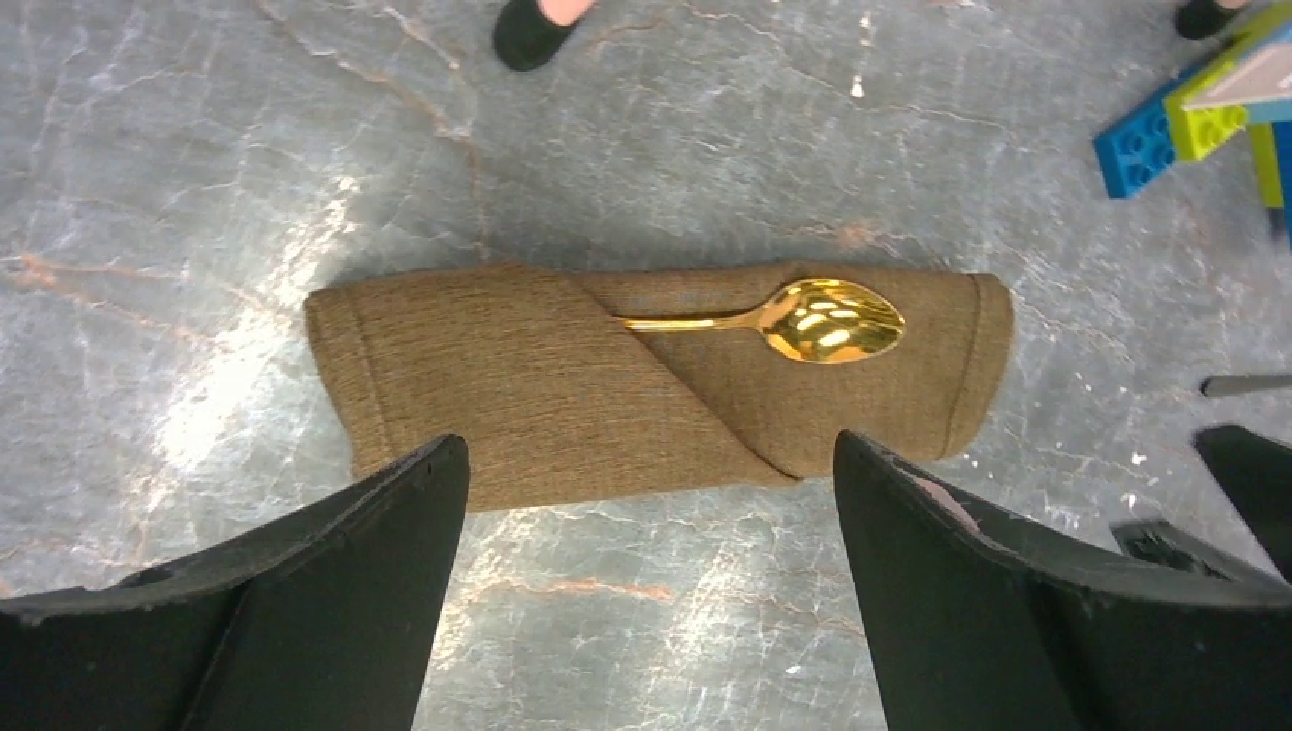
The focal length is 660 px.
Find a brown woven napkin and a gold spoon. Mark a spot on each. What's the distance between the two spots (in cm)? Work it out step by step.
Brown woven napkin: at (486, 354), depth ≈ 20.3 cm
Gold spoon: at (828, 323), depth ≈ 24.3 cm
Difference across the image ≈ 11.6 cm
Depth difference = 24.3 - 20.3 = 4.0 cm
Total distance = √(difference across the image² + depth difference²) = √(11.6² + 4.0²) = 12.3 cm
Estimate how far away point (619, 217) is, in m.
0.235
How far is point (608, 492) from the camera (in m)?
0.231
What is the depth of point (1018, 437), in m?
0.326
